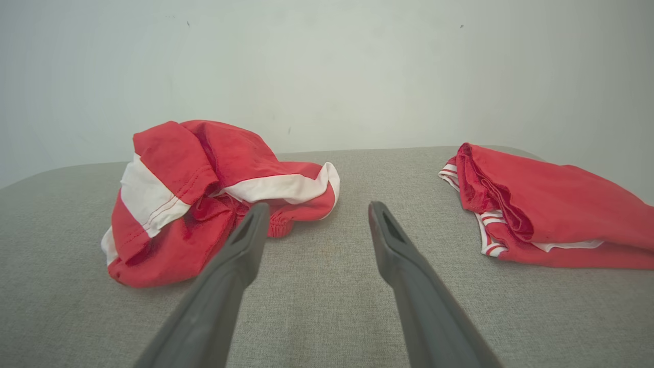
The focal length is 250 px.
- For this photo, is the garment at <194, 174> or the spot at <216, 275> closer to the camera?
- the spot at <216, 275>
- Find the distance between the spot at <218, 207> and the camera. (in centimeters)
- 22.8 centimeters
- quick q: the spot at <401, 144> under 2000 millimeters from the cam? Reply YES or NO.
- YES
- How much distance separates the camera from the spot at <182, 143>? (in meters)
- 0.225 meters
